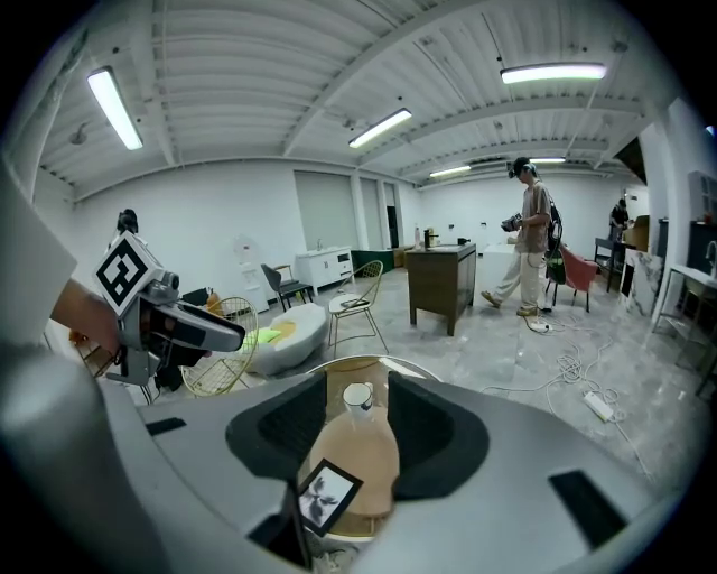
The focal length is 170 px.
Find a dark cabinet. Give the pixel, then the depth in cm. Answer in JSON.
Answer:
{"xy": [438, 283], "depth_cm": 132.5}

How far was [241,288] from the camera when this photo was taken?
2.507 metres

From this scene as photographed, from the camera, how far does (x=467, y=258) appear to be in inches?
53.87

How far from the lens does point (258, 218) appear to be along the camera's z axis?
8.316ft

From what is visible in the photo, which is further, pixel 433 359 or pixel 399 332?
pixel 399 332

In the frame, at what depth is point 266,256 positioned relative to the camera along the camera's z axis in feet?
8.933

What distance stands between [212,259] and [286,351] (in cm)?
227.9

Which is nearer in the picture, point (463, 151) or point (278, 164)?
point (278, 164)

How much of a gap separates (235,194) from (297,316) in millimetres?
2415

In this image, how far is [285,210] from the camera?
2.831m

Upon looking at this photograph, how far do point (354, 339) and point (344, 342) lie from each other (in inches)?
4.05

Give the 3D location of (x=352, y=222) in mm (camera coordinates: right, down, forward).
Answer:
(-112, -1743, 4041)

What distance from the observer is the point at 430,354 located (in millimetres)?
1208

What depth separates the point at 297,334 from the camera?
1186mm

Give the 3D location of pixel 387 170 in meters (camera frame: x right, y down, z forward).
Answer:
(0.837, -3.360, 4.056)

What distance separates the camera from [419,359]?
1.187 m

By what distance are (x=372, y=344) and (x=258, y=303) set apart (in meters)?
2.088

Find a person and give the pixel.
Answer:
(531, 249)

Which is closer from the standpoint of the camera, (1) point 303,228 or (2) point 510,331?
(2) point 510,331
